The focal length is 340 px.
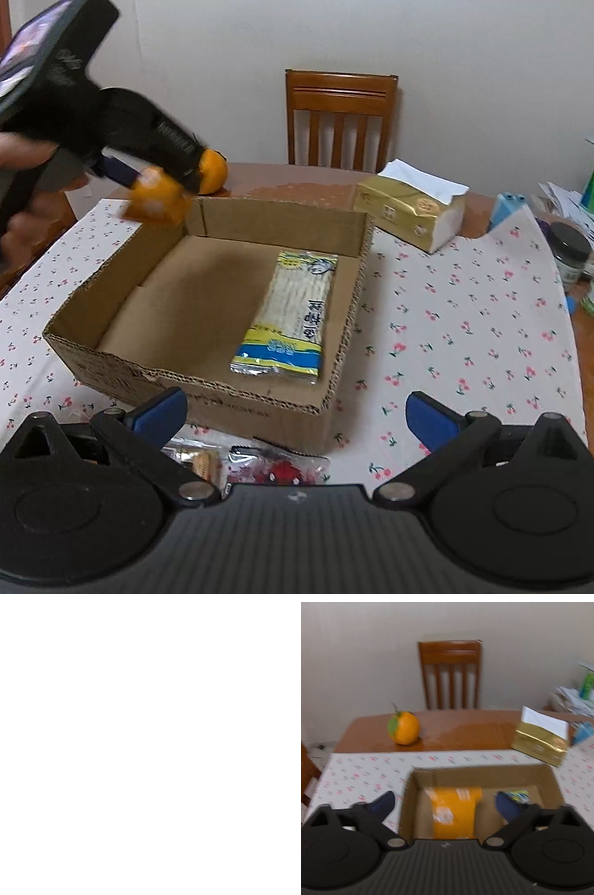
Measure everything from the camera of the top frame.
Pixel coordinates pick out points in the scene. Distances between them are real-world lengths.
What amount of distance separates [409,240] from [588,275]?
313 mm

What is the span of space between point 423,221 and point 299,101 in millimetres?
880

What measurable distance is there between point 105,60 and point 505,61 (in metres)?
1.61

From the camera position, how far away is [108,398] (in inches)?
10.96

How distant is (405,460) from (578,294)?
37.0cm

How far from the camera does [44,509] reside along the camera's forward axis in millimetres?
39

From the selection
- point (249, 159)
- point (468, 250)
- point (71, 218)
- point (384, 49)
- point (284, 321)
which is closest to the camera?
point (284, 321)

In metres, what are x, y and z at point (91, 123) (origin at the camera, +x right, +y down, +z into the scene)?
(-0.115, -0.099, 0.147)

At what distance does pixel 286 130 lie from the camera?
1.20m

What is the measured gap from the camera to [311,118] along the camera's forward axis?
1086 millimetres

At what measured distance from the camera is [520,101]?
33.34 inches

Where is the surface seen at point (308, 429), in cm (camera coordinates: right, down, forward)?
(0.7, 8.4, 20.4)

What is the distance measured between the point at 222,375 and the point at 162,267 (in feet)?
0.60

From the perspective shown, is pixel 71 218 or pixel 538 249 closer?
pixel 538 249

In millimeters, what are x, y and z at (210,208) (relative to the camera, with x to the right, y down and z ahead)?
(-108, -112, 407)

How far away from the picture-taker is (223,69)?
106.3 centimetres

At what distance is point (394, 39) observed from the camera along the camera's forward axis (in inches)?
33.74

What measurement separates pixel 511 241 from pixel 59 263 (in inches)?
26.06

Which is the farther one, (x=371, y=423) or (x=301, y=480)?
(x=371, y=423)

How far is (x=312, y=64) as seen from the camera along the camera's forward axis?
3.257 feet

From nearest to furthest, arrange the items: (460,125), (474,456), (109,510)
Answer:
(109,510) < (474,456) < (460,125)

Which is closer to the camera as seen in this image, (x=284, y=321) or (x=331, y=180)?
(x=284, y=321)

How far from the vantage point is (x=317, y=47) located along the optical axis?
94.3 centimetres
